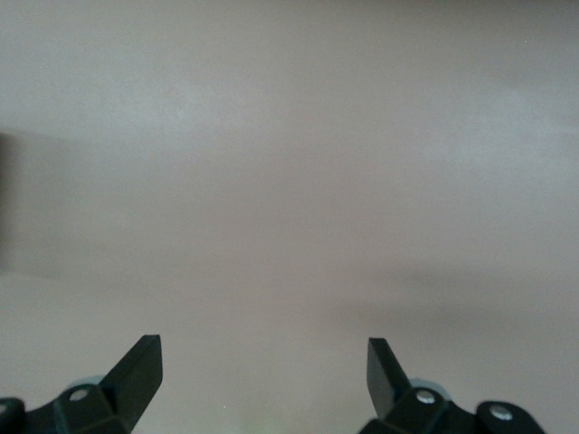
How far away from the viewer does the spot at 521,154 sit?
57.6 cm
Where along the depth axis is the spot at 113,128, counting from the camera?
58.9 cm
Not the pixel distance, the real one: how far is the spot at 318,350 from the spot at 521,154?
48.2 cm
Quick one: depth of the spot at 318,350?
62.9 cm
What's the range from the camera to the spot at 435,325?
61.7 cm
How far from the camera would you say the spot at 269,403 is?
64.6 cm
